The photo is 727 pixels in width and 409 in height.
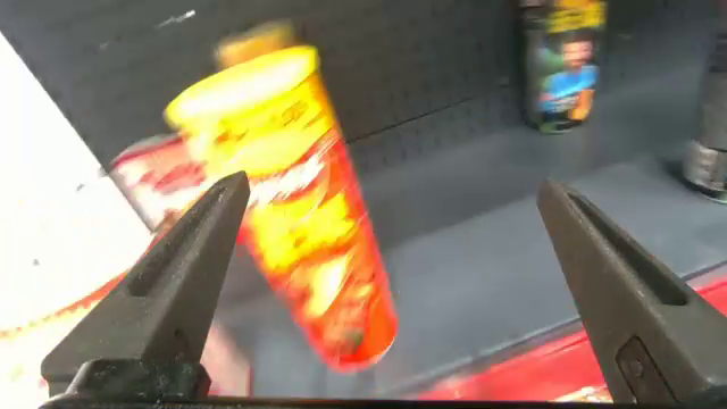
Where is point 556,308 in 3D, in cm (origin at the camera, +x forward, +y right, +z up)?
(26.0, 13.6, -7.0)

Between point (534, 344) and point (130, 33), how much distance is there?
0.448 meters

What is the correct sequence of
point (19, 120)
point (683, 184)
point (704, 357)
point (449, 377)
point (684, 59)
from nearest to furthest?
point (704, 357) < point (449, 377) < point (683, 184) < point (19, 120) < point (684, 59)

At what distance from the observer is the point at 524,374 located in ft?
0.784

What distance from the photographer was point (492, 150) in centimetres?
46.5

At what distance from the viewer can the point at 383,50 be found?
1.376 feet

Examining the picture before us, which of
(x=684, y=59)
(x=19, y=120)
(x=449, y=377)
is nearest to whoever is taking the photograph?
(x=449, y=377)

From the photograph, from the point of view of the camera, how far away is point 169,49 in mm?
375

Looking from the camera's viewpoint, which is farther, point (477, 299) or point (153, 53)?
point (153, 53)

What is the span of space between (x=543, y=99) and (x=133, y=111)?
46.9cm

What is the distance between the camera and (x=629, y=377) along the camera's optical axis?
0.264 ft

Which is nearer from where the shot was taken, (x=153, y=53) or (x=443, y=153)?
(x=153, y=53)

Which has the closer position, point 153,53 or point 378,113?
point 153,53

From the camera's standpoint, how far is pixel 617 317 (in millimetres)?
85

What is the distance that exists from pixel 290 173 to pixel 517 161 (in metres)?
0.331

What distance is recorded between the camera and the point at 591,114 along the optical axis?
1.552 ft

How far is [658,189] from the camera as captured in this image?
1.091ft

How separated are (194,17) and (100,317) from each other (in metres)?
0.381

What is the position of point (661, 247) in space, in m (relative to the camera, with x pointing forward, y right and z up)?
(0.280, 0.228, -0.029)

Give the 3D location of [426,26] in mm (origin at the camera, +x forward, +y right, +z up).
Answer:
(417, 72, 207)

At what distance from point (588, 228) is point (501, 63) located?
16.64 inches

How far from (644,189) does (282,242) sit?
0.334 m

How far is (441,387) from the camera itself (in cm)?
23.8
